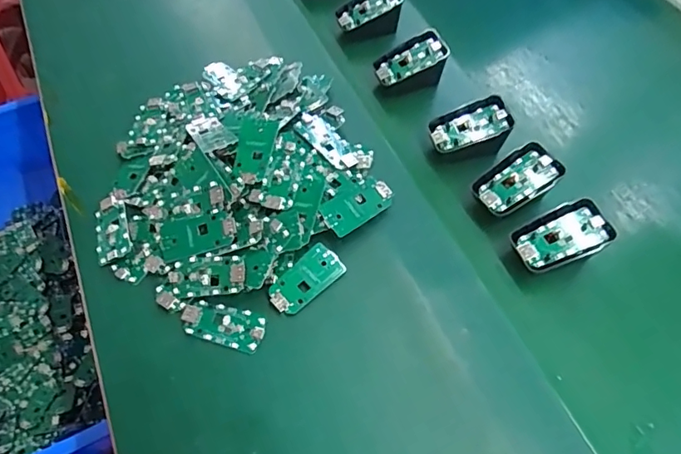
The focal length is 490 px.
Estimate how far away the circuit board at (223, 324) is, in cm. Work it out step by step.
Opposite edges: (181, 312), (264, 337)
Actual span ≈ 6.6 cm
Span in the image = sqrt((264 - 181)^2 + (337 - 312)^2) = 87 px
Depth = focal length * actual span / span in the image = 490 * 6.6 / 87 = 37.2 cm
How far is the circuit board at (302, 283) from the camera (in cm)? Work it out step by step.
Opposite edges: (273, 306), (336, 254)
Actual span ≈ 6.4 cm
Span in the image = sqrt((336 - 273)^2 + (306 - 254)^2) = 82 px
Depth = focal length * actual span / span in the image = 490 * 6.4 / 82 = 38.2 cm
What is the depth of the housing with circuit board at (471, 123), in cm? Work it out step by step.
Opposite edges: (431, 145), (513, 117)
Actual span ≈ 7.8 cm
Span in the image = sqrt((513 - 431)^2 + (145 - 117)^2) = 87 px
Depth = focal length * actual span / span in the image = 490 * 7.8 / 87 = 43.9 cm
